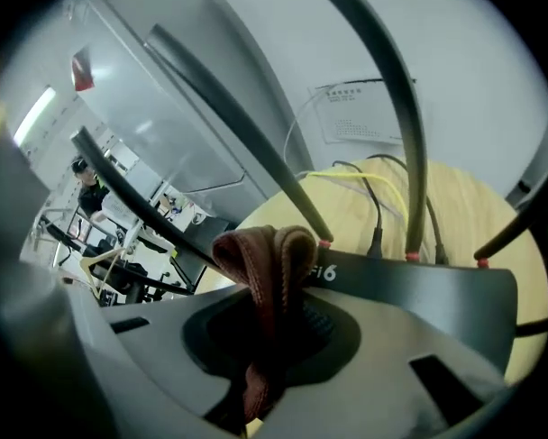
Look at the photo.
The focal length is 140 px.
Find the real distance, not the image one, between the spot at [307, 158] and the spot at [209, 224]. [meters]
0.717 meters.

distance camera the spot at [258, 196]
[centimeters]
50.0 centimeters.

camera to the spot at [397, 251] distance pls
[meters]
0.118 meters.

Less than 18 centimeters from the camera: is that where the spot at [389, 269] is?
Yes.

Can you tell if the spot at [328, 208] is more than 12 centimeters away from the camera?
Yes.

